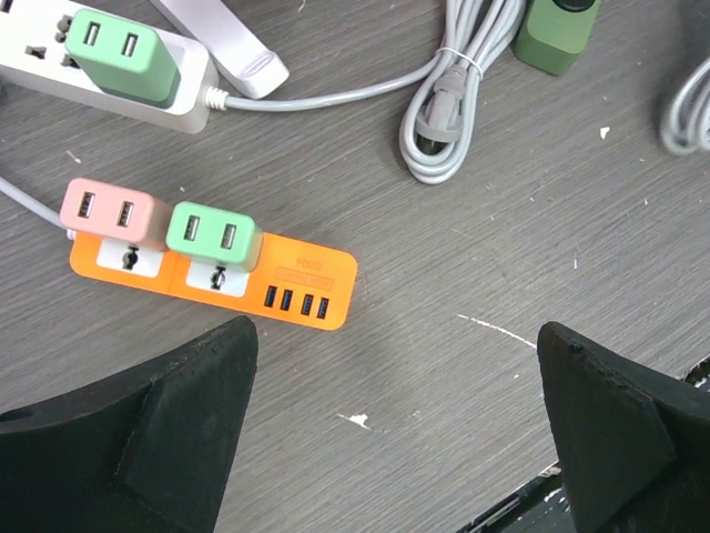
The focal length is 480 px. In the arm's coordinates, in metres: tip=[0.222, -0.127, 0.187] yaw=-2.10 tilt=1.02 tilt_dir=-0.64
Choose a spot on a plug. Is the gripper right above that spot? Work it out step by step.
Plug: pixel (111, 211)
Going straight down, the gripper lands at: (353, 331)
Offset right in the picture ≈ -0.122 m
Offset up in the picture ≈ 0.056 m
Picture right, in the arm's axes = (cos(yaw), sin(yaw)) = (cos(-2.10), sin(-2.10)) = (-0.505, -0.863)
Picture up, in the arm's axes = (-sin(yaw), cos(yaw)) = (0.863, -0.505)
Move = offset right × picture right + offset up × picture up = -0.122 × (-0.505, -0.863) + 0.056 × (0.863, -0.505) = (0.110, 0.077) m
Goal = tip + move = (0.222, -0.127) + (0.110, 0.077) = (0.332, -0.050) m
Distance to move = √(0.110² + 0.077²) = 0.134 m
Lined up (within 0.02 m)? 0.134 ≥ 0.02, so no
